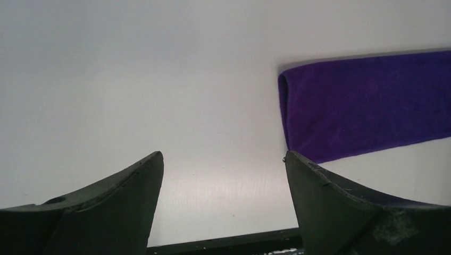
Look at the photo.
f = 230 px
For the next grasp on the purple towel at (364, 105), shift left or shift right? right
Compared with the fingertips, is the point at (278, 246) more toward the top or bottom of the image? bottom
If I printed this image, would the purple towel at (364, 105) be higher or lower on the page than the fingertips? higher
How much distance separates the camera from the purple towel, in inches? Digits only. 13.5
